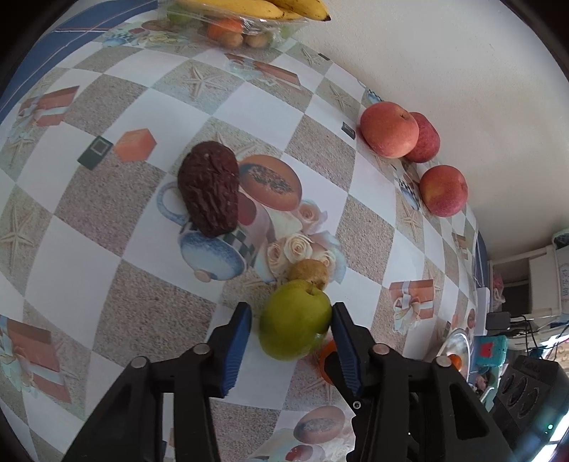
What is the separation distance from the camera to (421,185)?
26.2 cm

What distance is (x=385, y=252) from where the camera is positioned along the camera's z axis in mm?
196

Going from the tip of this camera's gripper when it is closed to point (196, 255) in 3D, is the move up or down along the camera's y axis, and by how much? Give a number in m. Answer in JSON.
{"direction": "up", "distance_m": 0.032}

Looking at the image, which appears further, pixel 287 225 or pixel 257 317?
pixel 287 225

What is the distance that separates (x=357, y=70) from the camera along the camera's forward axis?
0.827ft

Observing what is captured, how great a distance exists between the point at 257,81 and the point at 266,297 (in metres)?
0.200

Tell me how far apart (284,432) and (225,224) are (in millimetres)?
155

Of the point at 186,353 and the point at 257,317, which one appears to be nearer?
the point at 186,353

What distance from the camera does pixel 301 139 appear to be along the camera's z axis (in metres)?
0.174

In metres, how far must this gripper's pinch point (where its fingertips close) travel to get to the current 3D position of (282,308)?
0.022

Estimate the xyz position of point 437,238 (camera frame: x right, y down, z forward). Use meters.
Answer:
(0.218, -0.016, 0.264)

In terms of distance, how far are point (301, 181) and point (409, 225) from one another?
0.146 metres

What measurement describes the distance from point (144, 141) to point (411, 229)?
0.893 feet

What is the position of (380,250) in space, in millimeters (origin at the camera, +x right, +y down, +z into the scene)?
(87, 1, 194)

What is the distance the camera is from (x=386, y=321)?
0.617 ft

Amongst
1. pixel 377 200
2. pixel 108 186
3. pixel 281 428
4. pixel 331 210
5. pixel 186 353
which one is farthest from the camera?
pixel 377 200

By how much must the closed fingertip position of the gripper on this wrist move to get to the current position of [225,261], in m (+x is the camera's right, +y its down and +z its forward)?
(-0.039, -0.028, 0.001)

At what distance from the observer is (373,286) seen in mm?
184

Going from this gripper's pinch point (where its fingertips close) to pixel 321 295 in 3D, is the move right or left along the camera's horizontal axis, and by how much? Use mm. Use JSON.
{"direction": "right", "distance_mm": 18}

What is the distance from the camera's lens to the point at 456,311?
26.5 centimetres

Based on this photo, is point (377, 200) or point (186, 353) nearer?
point (186, 353)

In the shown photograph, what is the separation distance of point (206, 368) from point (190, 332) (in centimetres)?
5.4

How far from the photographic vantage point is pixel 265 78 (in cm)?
17.3

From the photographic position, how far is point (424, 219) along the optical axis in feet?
0.827

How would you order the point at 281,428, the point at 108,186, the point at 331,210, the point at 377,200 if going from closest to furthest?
the point at 108,186 → the point at 281,428 → the point at 331,210 → the point at 377,200

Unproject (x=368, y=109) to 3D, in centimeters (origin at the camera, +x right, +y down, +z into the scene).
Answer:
(9.2, -16.3, 20.2)
